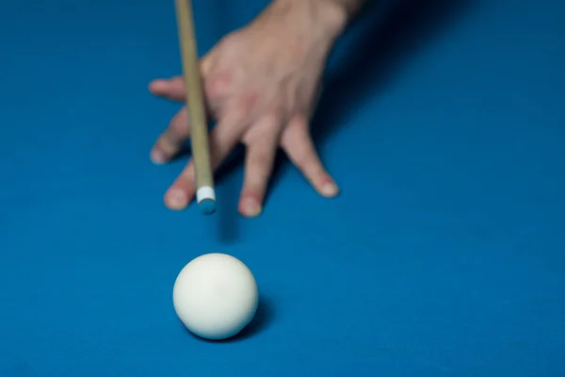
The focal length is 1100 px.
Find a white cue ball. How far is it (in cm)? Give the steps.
Location: (216, 296)
Edge pixels: (215, 339), (216, 254)
Span in pixels = √((216 - 215)² + (339 - 254)²) = 85 px
True span ≈ 5.7 cm
Depth = focal length × true span / span in pixels = 1100 × 5.7 / 85 = 73.8 cm
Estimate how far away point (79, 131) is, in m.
1.00
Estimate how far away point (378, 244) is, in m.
0.85
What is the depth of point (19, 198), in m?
0.91
